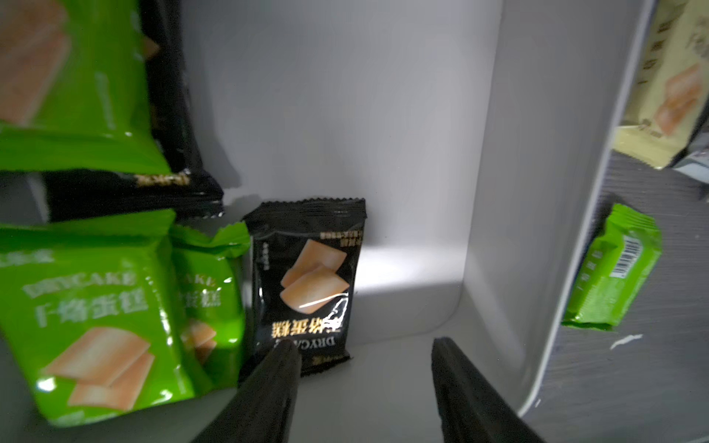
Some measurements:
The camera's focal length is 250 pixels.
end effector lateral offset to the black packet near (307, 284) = 0.021 m to the left
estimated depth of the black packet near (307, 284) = 0.103 m
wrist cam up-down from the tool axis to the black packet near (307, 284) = 0.018 m up
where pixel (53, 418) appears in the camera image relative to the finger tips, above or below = below
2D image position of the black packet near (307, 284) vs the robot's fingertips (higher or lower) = higher
